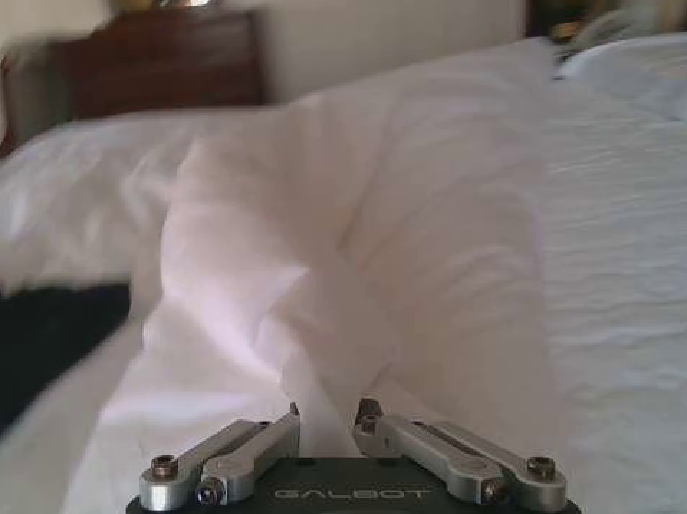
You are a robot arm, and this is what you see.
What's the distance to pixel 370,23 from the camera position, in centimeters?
350.2 cm.
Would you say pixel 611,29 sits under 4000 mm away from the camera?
Yes.
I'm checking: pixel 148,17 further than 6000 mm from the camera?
No.
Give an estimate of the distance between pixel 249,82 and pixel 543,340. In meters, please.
2.887 m.
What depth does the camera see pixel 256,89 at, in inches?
125.0 in.
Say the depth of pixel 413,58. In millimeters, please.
3492 mm.
